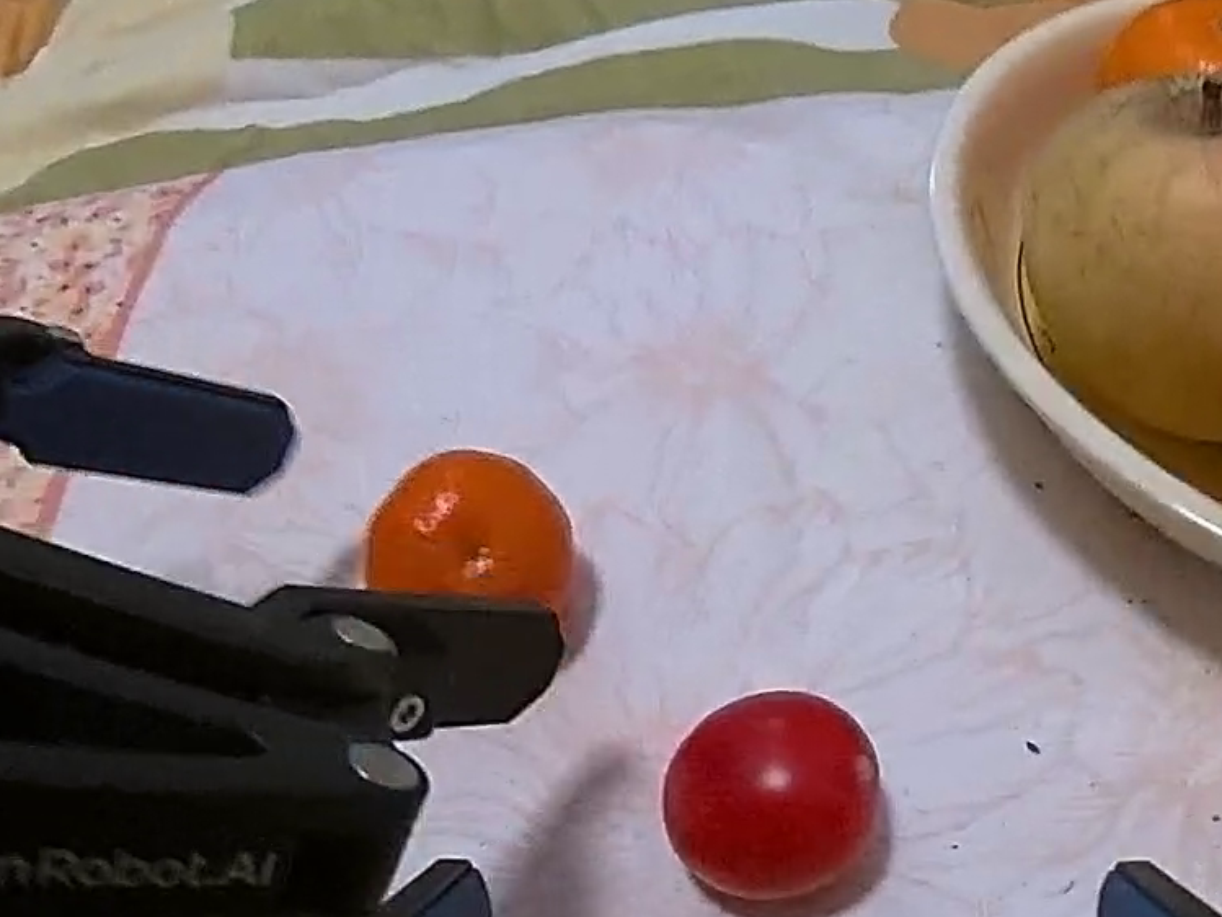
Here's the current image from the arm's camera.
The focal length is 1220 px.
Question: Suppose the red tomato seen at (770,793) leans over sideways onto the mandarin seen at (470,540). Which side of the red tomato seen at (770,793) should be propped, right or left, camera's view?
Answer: Left.

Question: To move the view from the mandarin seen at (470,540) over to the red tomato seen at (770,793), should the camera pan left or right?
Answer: Right.

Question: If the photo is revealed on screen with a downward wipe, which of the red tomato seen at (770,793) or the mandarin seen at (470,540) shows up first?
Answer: The mandarin.

